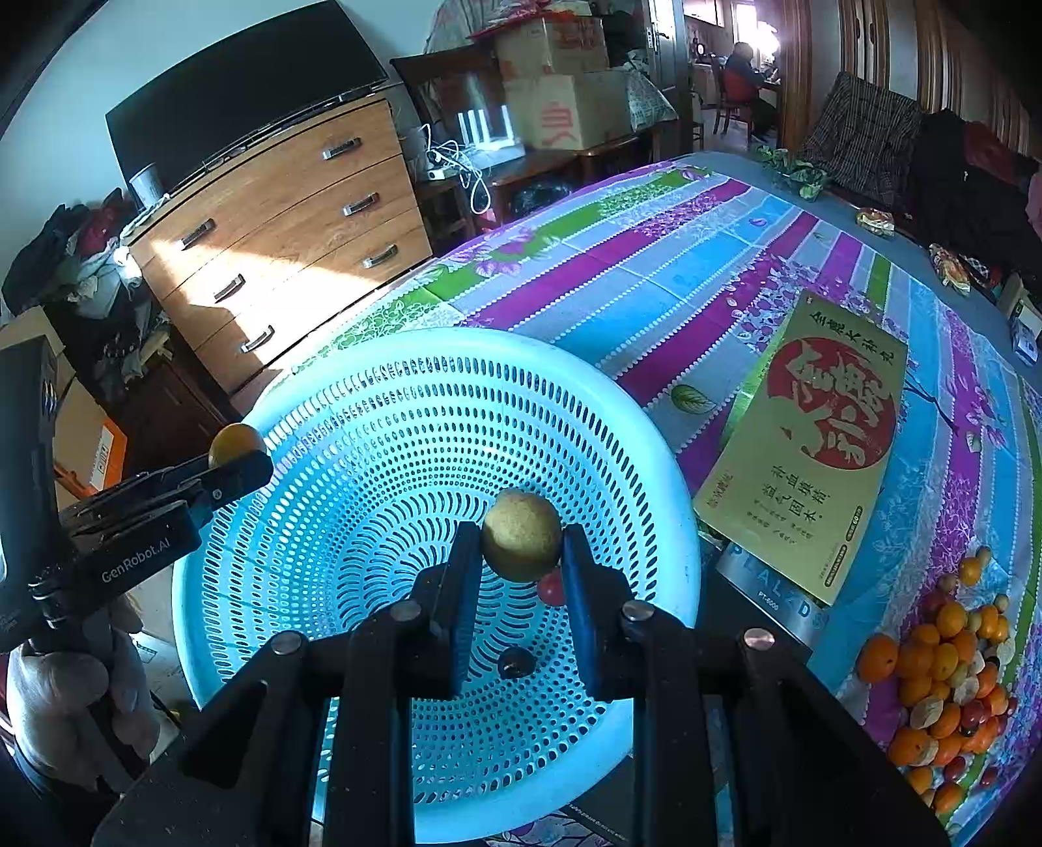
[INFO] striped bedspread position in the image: (652, 274)
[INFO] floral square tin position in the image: floral square tin not visible
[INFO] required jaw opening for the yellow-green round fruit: 2.4 cm
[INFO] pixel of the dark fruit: (516, 662)
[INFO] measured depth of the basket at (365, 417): 33.1 cm
